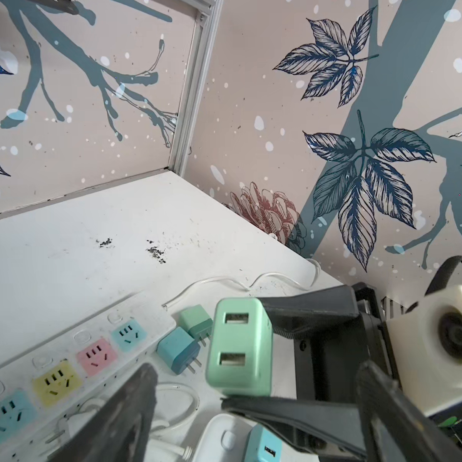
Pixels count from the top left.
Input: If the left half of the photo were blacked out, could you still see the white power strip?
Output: No
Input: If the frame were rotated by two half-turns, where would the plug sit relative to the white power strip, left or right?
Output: Right
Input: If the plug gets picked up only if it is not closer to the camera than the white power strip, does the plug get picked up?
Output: No
